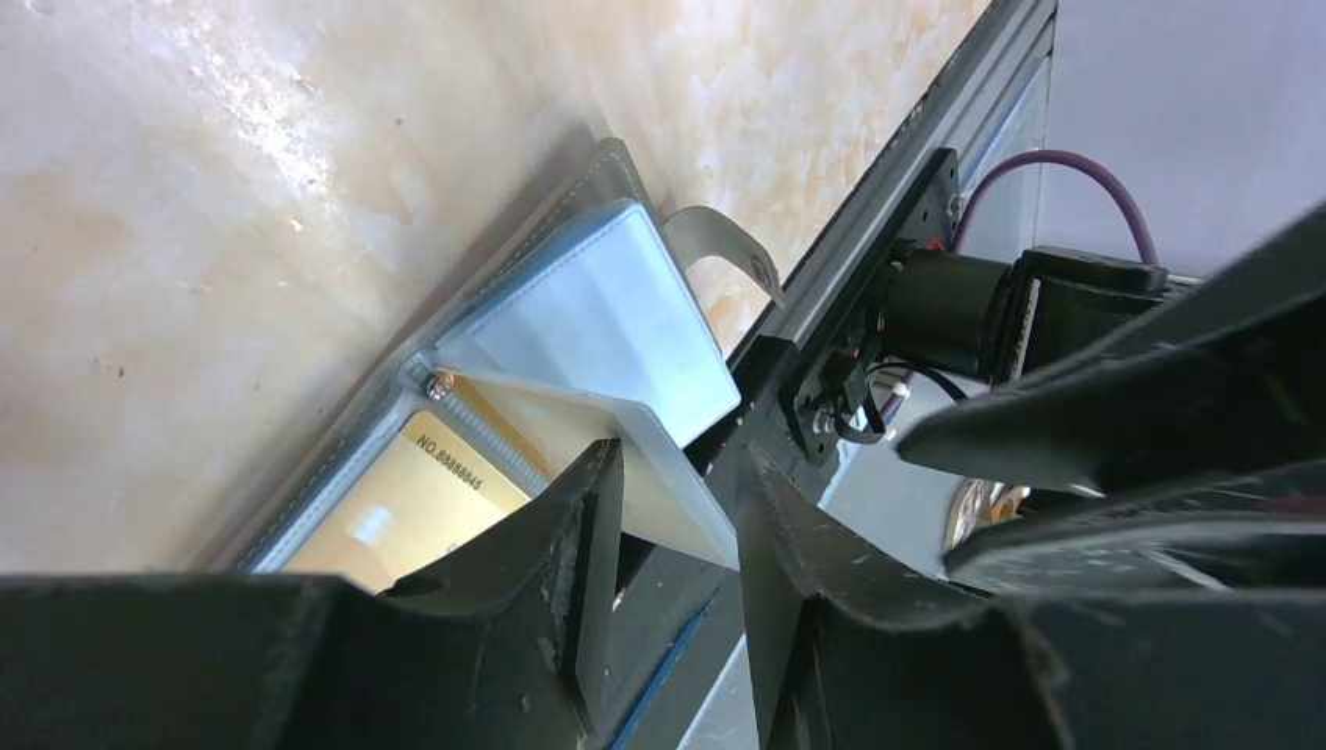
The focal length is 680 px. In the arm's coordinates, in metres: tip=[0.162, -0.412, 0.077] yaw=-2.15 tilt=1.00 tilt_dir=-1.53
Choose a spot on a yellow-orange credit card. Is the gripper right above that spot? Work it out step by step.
Yellow-orange credit card: pixel (430, 496)
Going straight down, the gripper lands at: (666, 459)
Gap right in the picture: about -0.029 m
Gap up in the picture: about -0.014 m
Picture right, in the arm's axes = (cos(yaw), sin(yaw)) = (cos(-2.15), sin(-2.15)) = (-0.547, -0.837)
Picture up, in the arm's axes = (-sin(yaw), cos(yaw)) = (0.837, -0.547)
Move = gap right * picture right + gap up * picture up = -0.029 * (-0.547, -0.837) + (-0.014) * (0.837, -0.547) = (0.004, 0.032) m
New position = tip + move = (0.162, -0.412) + (0.004, 0.032) = (0.166, -0.380) m
Length of the move = sqrt(0.004^2 + 0.032^2) = 0.032 m
Lined up (within 0.02 m)? 0.032 >= 0.02, so no
